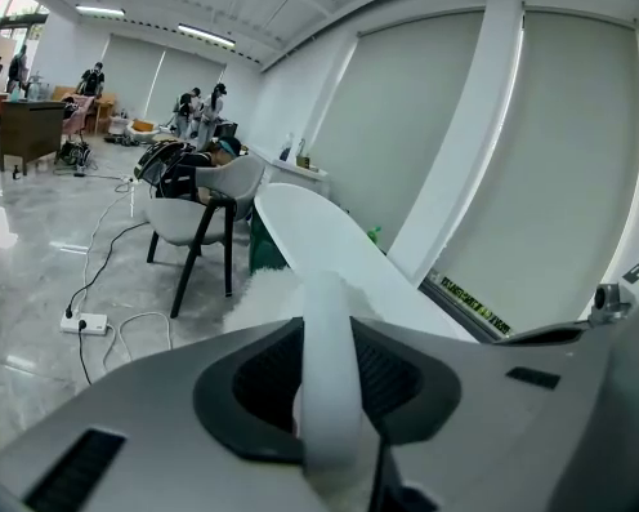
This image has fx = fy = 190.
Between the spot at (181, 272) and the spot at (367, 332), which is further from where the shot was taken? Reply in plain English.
Between the spot at (181, 272) and the spot at (367, 332), the one that lies farther from the camera is the spot at (181, 272).
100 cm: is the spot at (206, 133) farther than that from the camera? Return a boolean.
true
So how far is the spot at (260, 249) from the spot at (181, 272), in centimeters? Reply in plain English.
A straight line from the spot at (260, 249) to the spot at (181, 272) would be 65.4 cm long.
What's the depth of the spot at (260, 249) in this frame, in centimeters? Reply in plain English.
Seen from the camera, the spot at (260, 249) lies at a depth of 80.3 cm.
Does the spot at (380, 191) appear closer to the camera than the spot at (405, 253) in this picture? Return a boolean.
false
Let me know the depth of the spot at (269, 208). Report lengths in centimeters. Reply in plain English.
The camera's distance to the spot at (269, 208) comes out to 91.2 cm.
